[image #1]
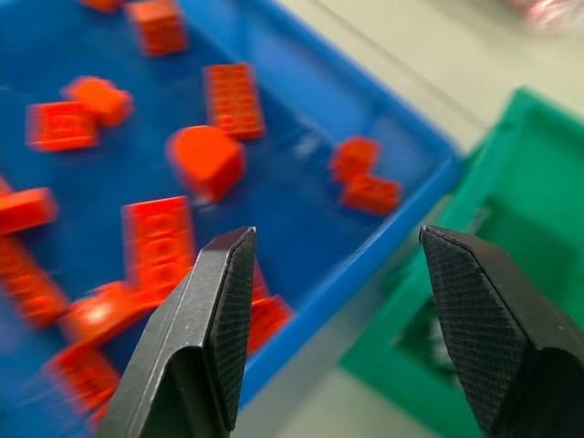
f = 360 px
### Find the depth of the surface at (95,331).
About 17 centimeters.

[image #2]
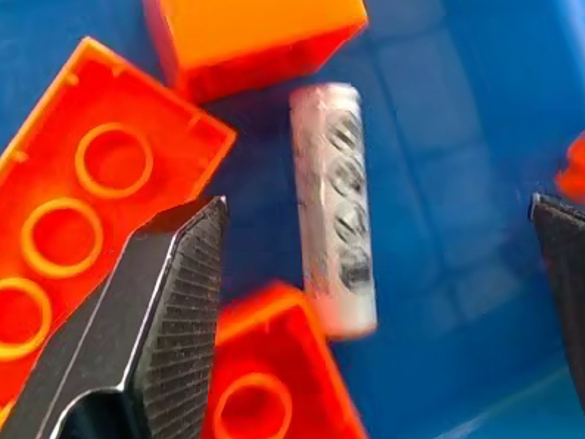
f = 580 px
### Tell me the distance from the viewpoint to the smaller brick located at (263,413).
About 10 centimeters.

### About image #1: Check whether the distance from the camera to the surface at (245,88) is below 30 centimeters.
Yep.

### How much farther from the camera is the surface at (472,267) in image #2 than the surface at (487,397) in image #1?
7 centimeters.

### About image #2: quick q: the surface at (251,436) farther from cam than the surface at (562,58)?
Nope.

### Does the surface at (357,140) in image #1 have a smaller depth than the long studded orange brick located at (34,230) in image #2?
Nope.

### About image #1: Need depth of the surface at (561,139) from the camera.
About 19 centimeters.

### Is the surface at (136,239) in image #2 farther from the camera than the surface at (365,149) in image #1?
Nope.

